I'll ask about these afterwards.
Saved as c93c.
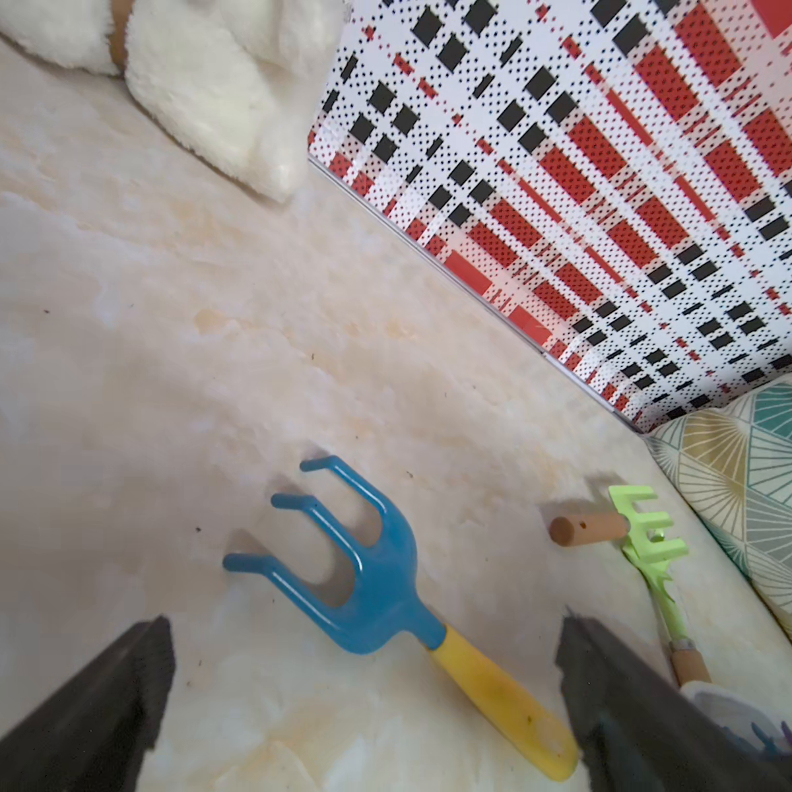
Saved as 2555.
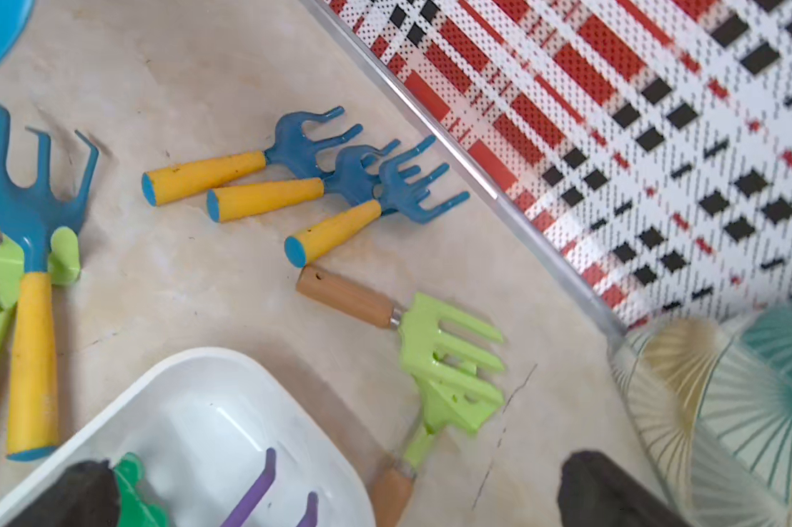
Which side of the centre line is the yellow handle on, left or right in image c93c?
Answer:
Right.
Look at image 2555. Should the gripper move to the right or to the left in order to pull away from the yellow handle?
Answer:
Right.
